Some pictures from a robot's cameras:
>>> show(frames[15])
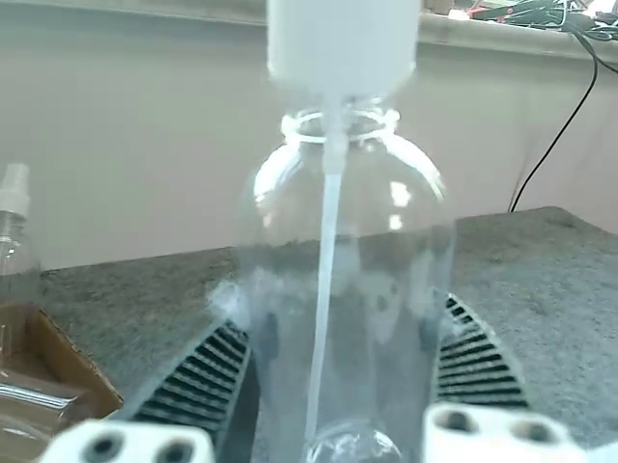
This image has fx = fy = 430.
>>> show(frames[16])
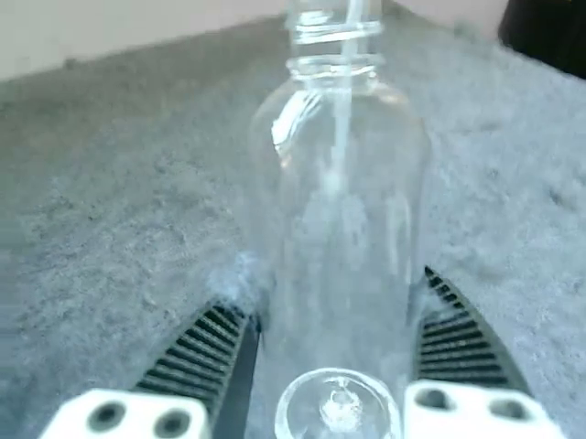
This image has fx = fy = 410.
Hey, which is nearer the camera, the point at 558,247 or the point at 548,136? the point at 558,247
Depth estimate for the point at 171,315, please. 0.23 m
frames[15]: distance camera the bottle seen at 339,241 0.09 m
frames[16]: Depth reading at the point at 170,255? 0.26 m
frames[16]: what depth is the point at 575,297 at 0.27 m
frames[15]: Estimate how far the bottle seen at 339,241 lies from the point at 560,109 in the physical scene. 0.70 m
